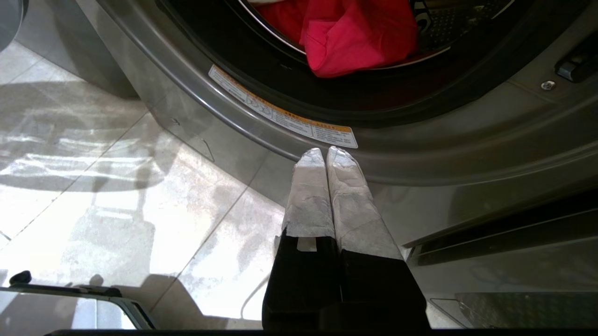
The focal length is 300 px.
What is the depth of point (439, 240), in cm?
56.1
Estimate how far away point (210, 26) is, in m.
0.41
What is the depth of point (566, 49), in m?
0.20
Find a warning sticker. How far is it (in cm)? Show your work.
Location: (284, 119)
Endpoints: (212, 79), (357, 146)
Span in the image = sqrt((357 - 212)**2 + (146 - 79)**2) = 160 px
True span ~ 24.2 cm
Depth = focal length * true span / span in the image = 300 * 24.2 / 160 = 45.4 cm
